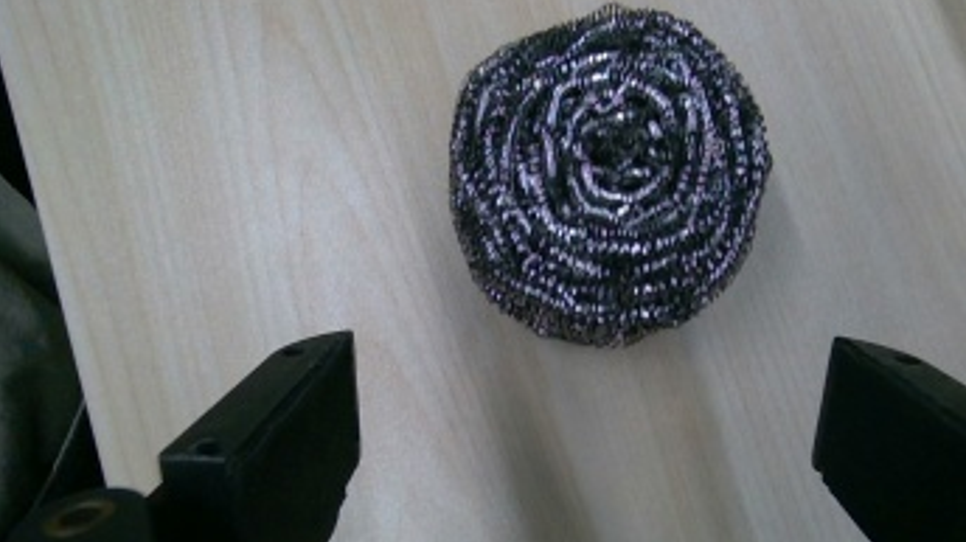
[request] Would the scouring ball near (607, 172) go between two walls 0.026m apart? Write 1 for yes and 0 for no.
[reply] 0
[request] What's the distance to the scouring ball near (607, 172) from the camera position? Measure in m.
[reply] It's 0.101m away.
